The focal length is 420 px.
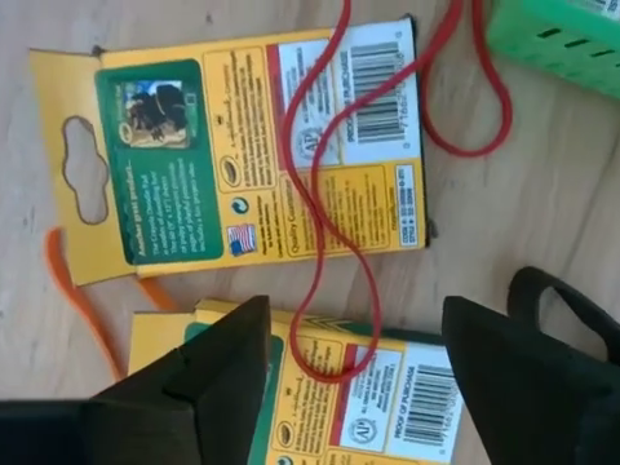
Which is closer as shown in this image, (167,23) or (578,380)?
(578,380)

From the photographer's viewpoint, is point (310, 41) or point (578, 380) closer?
point (578, 380)

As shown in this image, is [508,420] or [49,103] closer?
[508,420]

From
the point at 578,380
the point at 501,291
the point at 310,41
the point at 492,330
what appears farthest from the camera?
the point at 501,291

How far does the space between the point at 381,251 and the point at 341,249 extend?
1.3 cm

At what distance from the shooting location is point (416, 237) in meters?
0.130

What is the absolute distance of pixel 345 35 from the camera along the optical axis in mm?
122

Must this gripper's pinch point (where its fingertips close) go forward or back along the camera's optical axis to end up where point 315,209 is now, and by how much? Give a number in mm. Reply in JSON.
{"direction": "forward", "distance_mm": 21}

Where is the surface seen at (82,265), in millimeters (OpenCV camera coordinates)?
(-72, 10, 133)

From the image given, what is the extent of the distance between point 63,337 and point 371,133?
13.2cm

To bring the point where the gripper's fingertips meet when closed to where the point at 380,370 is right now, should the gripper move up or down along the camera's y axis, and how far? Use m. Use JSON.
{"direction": "down", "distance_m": 0.026}

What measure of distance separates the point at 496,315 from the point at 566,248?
68mm

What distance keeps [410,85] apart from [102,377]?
14.8cm

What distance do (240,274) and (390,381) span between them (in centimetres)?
6.2

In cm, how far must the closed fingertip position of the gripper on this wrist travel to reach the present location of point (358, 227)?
3.1

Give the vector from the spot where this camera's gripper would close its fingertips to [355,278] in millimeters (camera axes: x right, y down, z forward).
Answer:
(3, -4, 34)

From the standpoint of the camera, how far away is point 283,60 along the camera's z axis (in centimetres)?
12.4

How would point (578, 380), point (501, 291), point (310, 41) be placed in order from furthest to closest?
1. point (501, 291)
2. point (310, 41)
3. point (578, 380)

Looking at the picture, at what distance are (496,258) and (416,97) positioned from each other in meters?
0.062

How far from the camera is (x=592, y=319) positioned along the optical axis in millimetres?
133

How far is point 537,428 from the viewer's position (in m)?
0.068

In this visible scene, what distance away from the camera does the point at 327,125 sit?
125 mm

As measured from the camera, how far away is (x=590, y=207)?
0.451 ft

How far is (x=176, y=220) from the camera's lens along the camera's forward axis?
134 mm

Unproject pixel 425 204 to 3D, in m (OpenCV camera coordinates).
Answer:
(0.037, -0.009, 0.132)

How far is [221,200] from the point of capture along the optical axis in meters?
0.132

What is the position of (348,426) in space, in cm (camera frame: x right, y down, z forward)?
(1.3, 6.6, 14.1)
